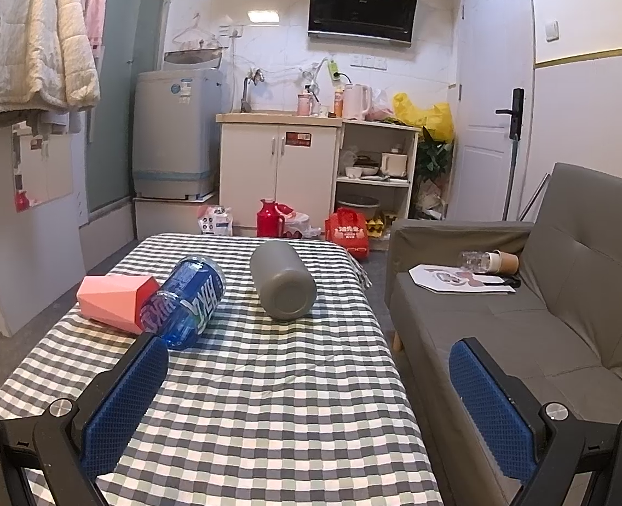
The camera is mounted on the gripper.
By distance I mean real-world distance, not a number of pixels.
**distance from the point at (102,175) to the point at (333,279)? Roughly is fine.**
approx. 173 cm

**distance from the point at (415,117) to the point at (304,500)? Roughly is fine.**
approx. 226 cm

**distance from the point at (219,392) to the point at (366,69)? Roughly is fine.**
approx. 239 cm

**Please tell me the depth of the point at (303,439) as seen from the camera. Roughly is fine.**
approx. 24 cm

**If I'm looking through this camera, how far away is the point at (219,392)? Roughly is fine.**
approx. 29 cm

